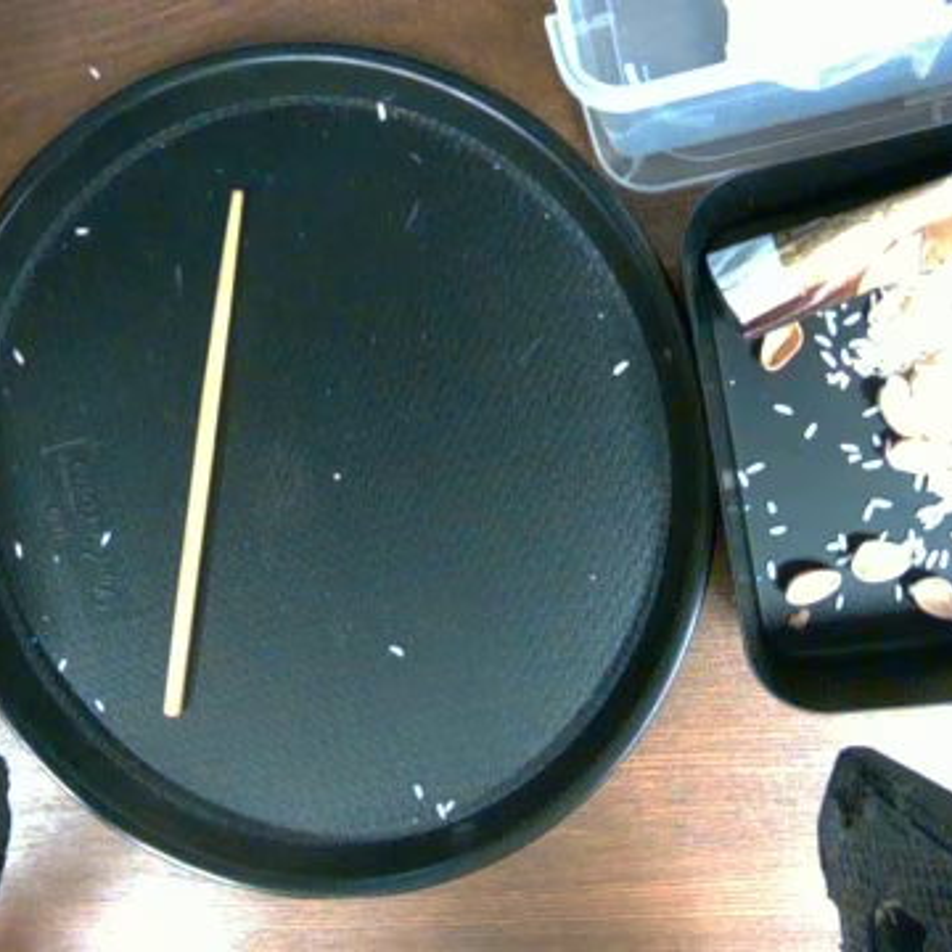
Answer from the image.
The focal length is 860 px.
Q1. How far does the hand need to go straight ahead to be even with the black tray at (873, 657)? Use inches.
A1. Roughly 7.4 inches ahead of the tips.

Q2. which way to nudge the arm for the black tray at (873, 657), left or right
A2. Hmm, right.

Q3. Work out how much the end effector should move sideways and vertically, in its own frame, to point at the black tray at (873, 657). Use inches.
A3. The gripper should go 6.7 inches to the right and 4.8 inches down.

